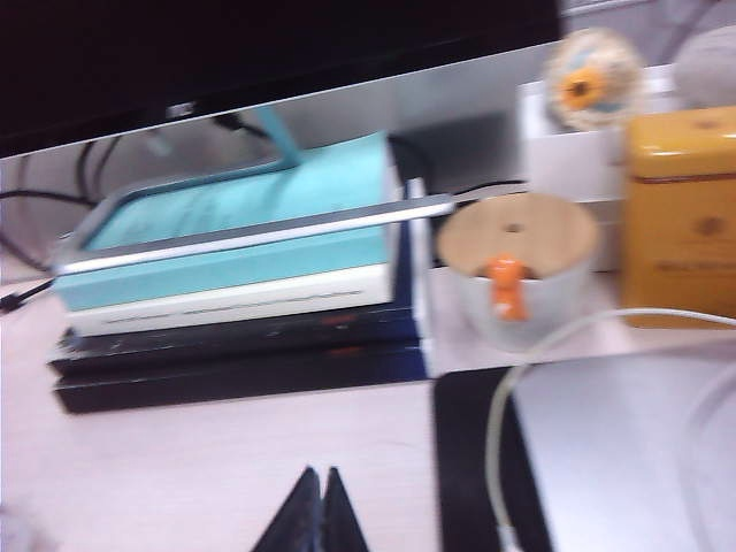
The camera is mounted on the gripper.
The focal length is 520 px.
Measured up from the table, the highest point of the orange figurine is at 0.095 m.
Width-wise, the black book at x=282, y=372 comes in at 0.031 m.
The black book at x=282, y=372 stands 0.029 m high.
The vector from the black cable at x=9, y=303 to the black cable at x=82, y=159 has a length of 0.175 m.
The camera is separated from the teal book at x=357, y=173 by 0.441 m.
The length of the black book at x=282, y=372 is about 0.282 m.
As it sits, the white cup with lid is 0.094 m tall.
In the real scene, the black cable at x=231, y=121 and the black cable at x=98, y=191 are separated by 0.204 m, point to point.
